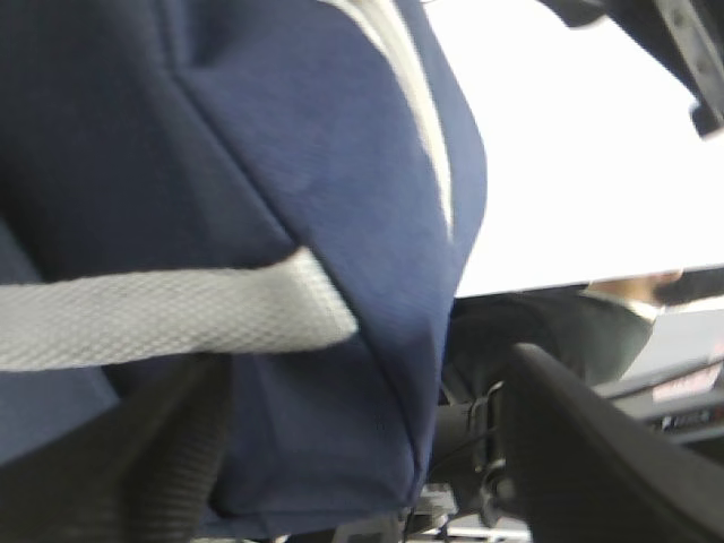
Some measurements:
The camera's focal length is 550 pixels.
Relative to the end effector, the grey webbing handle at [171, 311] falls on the left.
